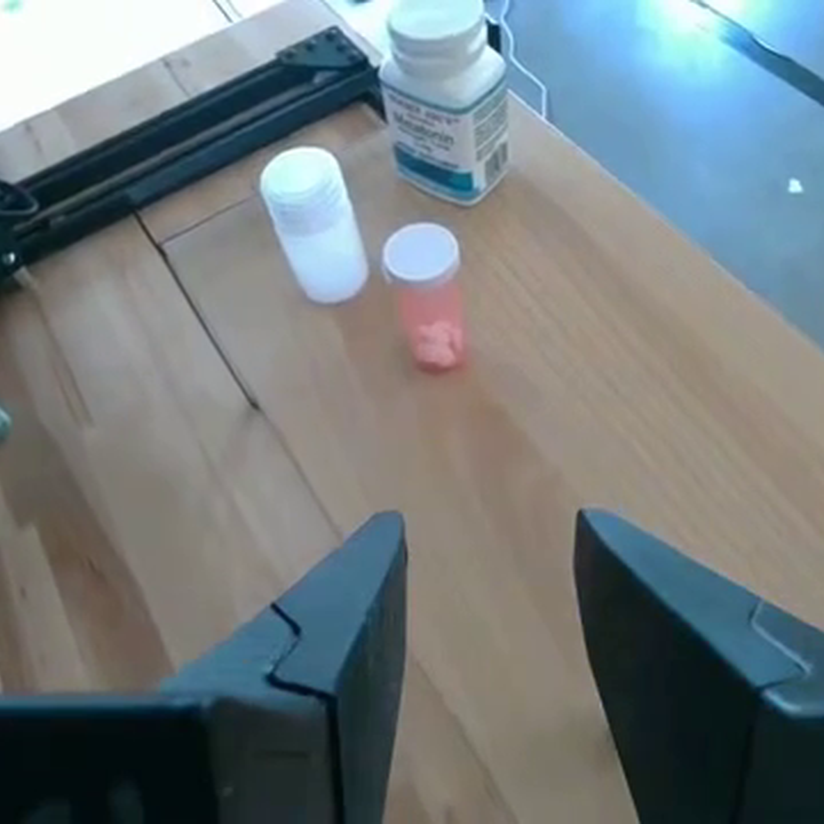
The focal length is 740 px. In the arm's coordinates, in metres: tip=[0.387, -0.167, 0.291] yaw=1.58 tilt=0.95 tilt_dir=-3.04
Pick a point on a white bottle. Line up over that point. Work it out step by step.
White bottle: pixel (445, 72)
Going straight down, the gripper lands at: (528, 732)
Offset right in the image ≈ -0.017 m
Offset up in the image ≈ 0.235 m
Image right, in the arm's axes = (cos(yaw), sin(yaw)) = (cos(1.58), sin(1.58)) = (-0.009, 1.000)
Image up, in the arm's axes = (-sin(yaw), cos(yaw)) = (-1.000, -0.009)
Move = offset right * image right + offset up * image up = -0.017 * (-0.009, 1.000) + 0.235 * (-1.000, -0.009) = (-0.235, -0.019) m
New position = tip + move = (0.387, -0.167) + (-0.235, -0.019) = (0.152, -0.186) m
Distance to move = sqrt((-0.235)^2 + (-0.019)^2) = 0.236 m
Lined up to begin with (within 0.02 m)? 0.236 >= 0.02, so no
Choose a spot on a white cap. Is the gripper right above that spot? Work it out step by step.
White cap: pixel (420, 252)
Going straight down, the gripper lands at: (528, 732)
Offset right in the image ≈ -0.028 m
Offset up in the image ≈ 0.145 m
Image right, in the arm's axes = (cos(yaw), sin(yaw)) = (cos(1.58), sin(1.58)) = (-0.009, 1.000)
Image up, in the arm's axes = (-sin(yaw), cos(yaw)) = (-1.000, -0.009)
Move = offset right * image right + offset up * image up = -0.028 * (-0.009, 1.000) + 0.145 * (-1.000, -0.009) = (-0.145, -0.029) m
New position = tip + move = (0.387, -0.167) + (-0.145, -0.029) = (0.242, -0.196) m
Distance to move = sqrt((-0.145)^2 + (-0.029)^2) = 0.148 m
Lined up (within 0.02 m)? 0.148 >= 0.02, so no
